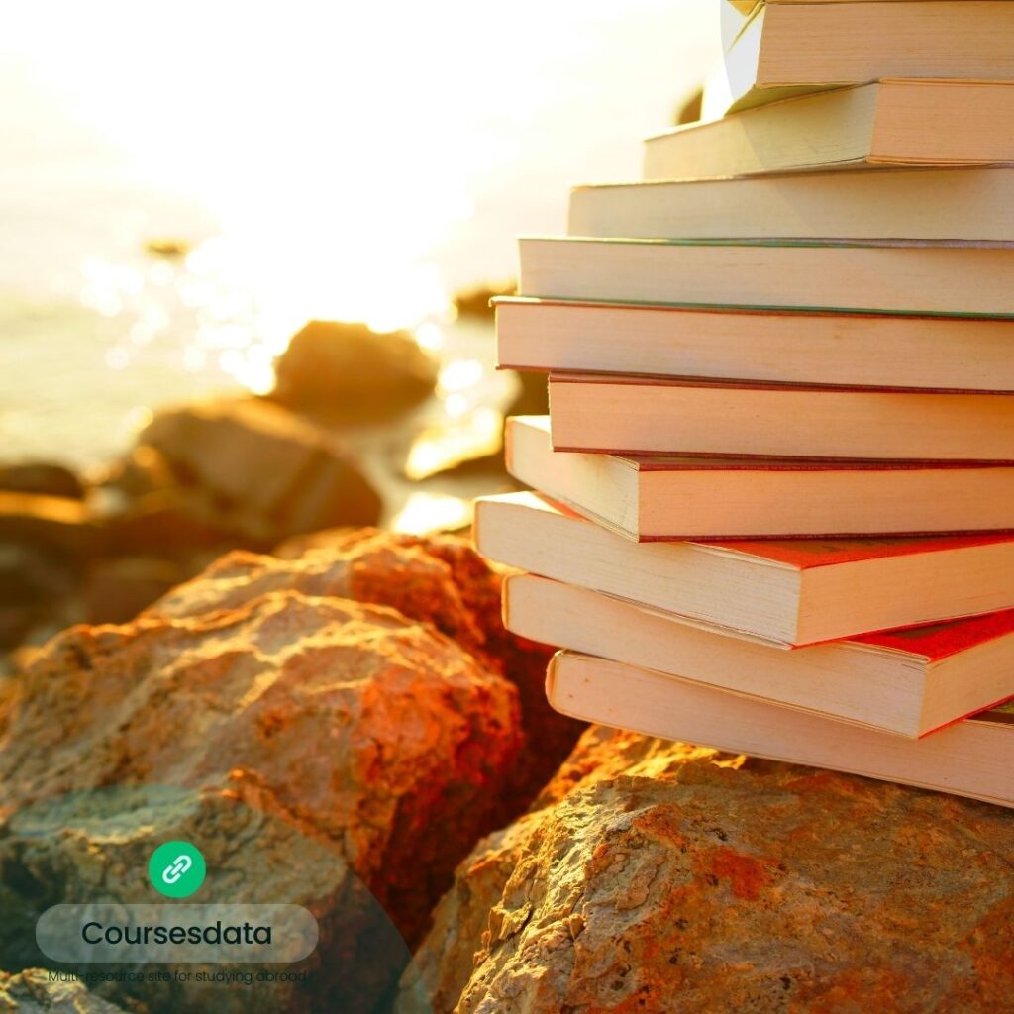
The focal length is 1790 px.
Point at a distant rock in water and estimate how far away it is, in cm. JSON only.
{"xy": [261, 468], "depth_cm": 211.6}
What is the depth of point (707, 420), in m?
0.986
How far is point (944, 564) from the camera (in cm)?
98.0
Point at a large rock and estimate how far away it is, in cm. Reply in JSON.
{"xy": [415, 595], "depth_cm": 109.8}
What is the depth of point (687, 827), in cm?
96.4
